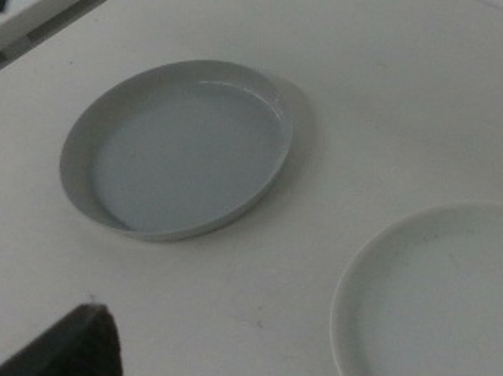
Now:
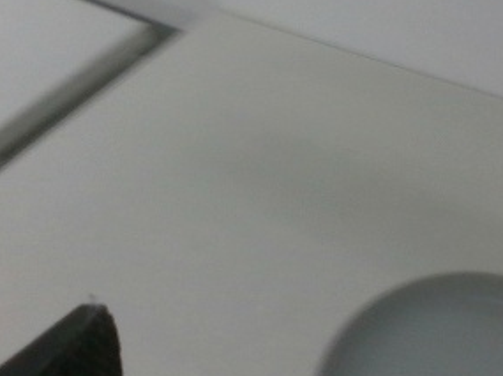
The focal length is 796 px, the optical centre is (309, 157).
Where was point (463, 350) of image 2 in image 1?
[478, 271]
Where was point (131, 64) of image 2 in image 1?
out of view
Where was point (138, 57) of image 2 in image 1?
out of view
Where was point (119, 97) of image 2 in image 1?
out of view
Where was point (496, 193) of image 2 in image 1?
out of view
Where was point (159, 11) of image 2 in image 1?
out of view
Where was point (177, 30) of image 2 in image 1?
out of view
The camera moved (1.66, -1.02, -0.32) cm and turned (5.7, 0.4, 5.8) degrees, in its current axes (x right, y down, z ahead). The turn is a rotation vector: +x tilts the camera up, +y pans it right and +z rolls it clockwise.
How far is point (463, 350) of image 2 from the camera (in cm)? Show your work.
Match in image 1: (478, 271)
Lens distortion: small
Corrected for the turn = (478, 271) rotated by (-5.7, -0.4, -5.8) degrees = (490, 335)
Disparity in x = 490 - 463 = 27 px
Pixels from centre = 490 - 309 = 181 px
Depth = (focal length * move right - pixels from centre * move ahead) / disparity = (796 * 1.66 - 181 * (-0.32)) / 27 = (1321.36 - (-57.92)) / 27 = 1379.28 / 27 = 51.1 cm
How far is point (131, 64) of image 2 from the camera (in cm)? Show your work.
Match in image 1: out of view, so can't triangulate
Depth by eye: about 88.8 cm
